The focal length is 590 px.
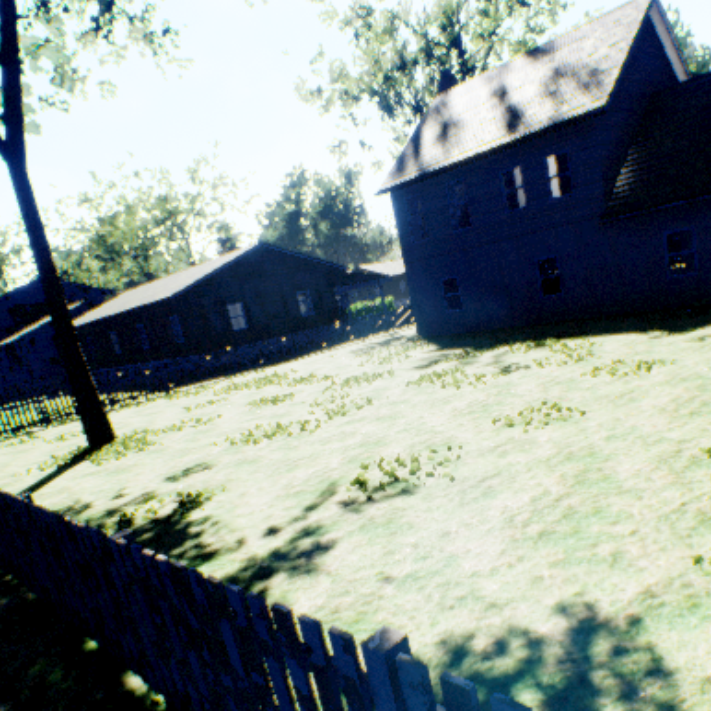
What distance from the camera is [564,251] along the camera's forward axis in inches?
880

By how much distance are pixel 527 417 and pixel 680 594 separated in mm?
5736

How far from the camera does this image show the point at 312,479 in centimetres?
873

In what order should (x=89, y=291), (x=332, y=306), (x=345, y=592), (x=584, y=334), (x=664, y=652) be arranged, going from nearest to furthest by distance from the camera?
(x=664, y=652) → (x=345, y=592) → (x=584, y=334) → (x=332, y=306) → (x=89, y=291)

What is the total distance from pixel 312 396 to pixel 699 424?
11.4 metres

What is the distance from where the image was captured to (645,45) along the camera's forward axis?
77.3 feet

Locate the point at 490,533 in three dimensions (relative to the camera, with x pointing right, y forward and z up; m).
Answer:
(1.33, 5.50, -1.74)

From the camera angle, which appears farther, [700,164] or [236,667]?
[700,164]

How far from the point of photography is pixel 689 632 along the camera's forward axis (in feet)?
11.1

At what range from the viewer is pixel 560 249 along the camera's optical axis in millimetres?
22443

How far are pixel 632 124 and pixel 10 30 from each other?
19667mm

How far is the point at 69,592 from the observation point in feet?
17.2

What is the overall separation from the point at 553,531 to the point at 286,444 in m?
7.07

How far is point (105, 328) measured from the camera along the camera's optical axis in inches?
1766

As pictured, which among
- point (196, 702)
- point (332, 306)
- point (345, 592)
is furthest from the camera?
point (332, 306)

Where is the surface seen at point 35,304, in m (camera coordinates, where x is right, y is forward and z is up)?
(-30.17, 60.71, 4.36)

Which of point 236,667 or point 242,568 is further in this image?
point 242,568

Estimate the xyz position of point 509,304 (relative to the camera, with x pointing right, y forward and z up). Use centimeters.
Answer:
(650, 2466, 205)

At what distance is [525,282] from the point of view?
78.3 ft

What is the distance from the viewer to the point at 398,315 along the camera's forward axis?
3726 cm

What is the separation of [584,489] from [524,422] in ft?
10.7

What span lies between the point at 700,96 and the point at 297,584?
23708mm
